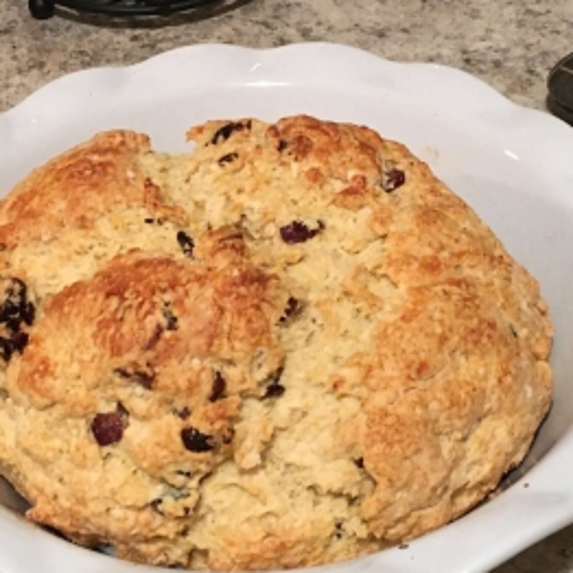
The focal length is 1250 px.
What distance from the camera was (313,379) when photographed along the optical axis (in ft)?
1.79

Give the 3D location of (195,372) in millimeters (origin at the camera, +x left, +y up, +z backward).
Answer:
(38, -36, -526)

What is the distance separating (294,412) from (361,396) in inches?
1.2

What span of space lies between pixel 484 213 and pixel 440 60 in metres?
0.27

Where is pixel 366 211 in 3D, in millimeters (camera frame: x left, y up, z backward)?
(-38, 36, -598)

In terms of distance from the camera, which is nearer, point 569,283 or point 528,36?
point 569,283

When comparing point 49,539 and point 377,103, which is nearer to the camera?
point 49,539

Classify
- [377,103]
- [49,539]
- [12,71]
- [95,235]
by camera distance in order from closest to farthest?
[49,539] < [95,235] < [377,103] < [12,71]

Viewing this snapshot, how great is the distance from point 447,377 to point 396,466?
0.05 metres

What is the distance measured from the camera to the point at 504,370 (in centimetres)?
55

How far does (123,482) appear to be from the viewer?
0.52 m

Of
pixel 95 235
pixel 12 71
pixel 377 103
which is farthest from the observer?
pixel 12 71

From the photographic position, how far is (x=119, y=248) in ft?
1.92

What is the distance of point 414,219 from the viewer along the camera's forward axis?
59 centimetres

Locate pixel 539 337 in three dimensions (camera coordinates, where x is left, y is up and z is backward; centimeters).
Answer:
(-12, -2, -59)

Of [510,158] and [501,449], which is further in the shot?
[510,158]

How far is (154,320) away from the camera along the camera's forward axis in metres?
0.53

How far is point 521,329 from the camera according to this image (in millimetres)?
581

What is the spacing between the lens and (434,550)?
1.59 ft

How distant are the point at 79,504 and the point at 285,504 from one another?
86 mm

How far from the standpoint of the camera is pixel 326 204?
604 millimetres

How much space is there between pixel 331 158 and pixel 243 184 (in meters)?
0.05

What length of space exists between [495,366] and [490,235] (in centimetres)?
9
